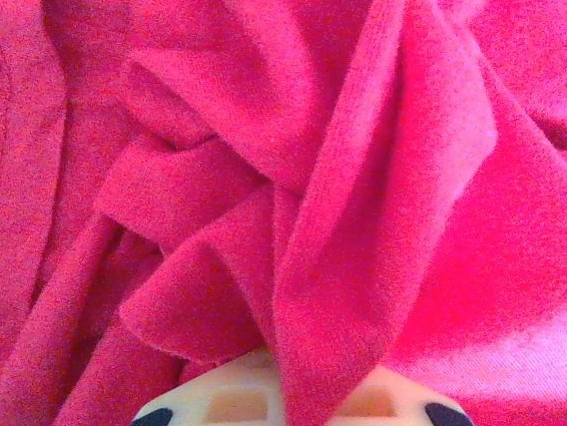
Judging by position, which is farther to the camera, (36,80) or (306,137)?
(36,80)

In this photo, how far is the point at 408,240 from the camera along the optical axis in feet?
0.212

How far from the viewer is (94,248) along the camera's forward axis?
0.093m

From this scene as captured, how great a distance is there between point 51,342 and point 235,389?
0.050 meters

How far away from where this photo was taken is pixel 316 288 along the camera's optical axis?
6.6cm

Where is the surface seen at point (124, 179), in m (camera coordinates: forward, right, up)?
(0.088, -0.035, 0.007)

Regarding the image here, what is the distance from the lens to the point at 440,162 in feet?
0.217

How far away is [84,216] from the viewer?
3.87 inches

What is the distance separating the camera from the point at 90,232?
0.305 feet

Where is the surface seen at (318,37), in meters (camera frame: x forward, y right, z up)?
(0.078, 0.007, 0.035)

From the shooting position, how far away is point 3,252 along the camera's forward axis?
0.312 ft

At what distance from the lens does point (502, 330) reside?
8.3 centimetres

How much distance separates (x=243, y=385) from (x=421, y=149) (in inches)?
2.06

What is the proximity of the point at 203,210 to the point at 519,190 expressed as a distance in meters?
0.068

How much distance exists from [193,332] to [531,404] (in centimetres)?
7.9

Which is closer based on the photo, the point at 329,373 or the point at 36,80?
the point at 329,373

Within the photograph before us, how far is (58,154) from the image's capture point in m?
0.097

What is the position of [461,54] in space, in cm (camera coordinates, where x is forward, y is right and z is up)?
(6.9, 3.2, 2.8)

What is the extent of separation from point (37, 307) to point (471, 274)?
3.93 inches

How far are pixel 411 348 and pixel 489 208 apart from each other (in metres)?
0.035

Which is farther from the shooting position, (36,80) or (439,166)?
(36,80)
